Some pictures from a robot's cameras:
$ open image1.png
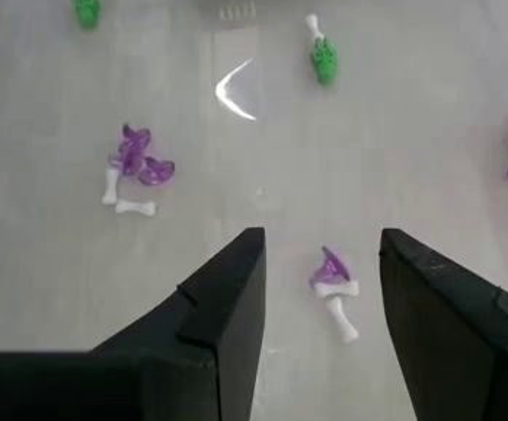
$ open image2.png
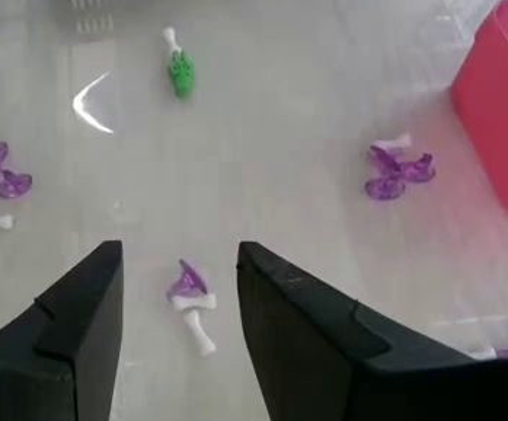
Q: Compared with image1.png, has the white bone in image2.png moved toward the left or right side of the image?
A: Left
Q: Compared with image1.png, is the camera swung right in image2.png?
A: Yes
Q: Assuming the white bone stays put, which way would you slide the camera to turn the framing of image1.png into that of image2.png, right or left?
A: Right
